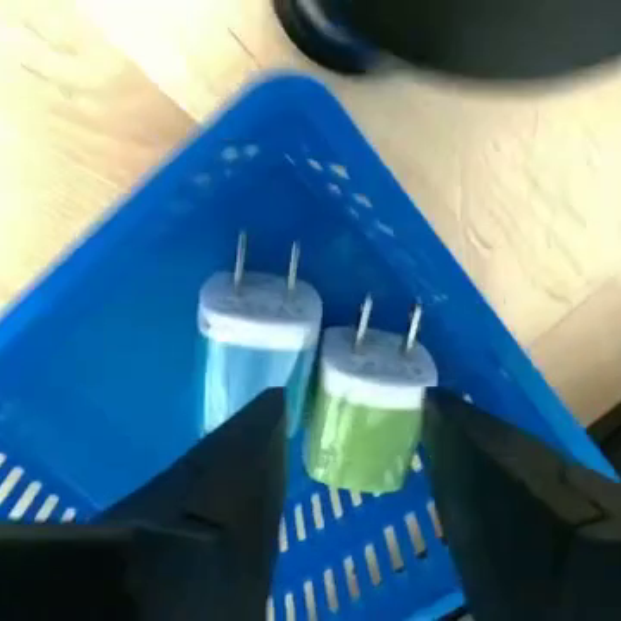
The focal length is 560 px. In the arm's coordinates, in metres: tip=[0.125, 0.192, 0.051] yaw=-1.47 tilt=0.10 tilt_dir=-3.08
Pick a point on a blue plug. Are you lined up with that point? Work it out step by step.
Blue plug: at (250, 352)
Where the gripper would land: (338, 294)
Offset right in the picture: about -0.022 m
Offset up in the picture: about -0.001 m
Picture right, in the arm's axes = (cos(yaw), sin(yaw)) = (cos(-1.47), sin(-1.47)) = (0.101, -0.995)
Picture up, in the arm's axes = (-sin(yaw), cos(yaw)) = (0.995, 0.101)
Move = offset right * picture right + offset up * picture up = -0.022 * (0.101, -0.995) + (-0.001) * (0.995, 0.101) = (-0.003, 0.022) m
New position = tip + move = (0.125, 0.192) + (-0.003, 0.022) = (0.122, 0.214) m
Distance to move = sqrt((-0.003)^2 + 0.022^2) = 0.022 m
Lined up (within 0.02 m)? 0.022 >= 0.02, so no
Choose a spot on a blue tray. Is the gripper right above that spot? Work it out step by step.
Blue tray: at (90, 397)
Where the gripper would land: (338, 294)
Offset right in the picture: about -0.076 m
Offset up in the picture: about -0.035 m
Picture right, in the arm's axes = (cos(yaw), sin(yaw)) = (cos(-1.47), sin(-1.47)) = (0.101, -0.995)
Picture up, in the arm's axes = (-sin(yaw), cos(yaw)) = (0.995, 0.101)
Move = offset right * picture right + offset up * picture up = -0.076 * (0.101, -0.995) + (-0.035) * (0.995, 0.101) = (-0.043, 0.072) m
New position = tip + move = (0.125, 0.192) + (-0.043, 0.072) = (0.082, 0.264) m
Distance to move = sqrt((-0.043)^2 + 0.072^2) = 0.084 m
Lined up (within 0.02 m)? 0.084 >= 0.02, so no
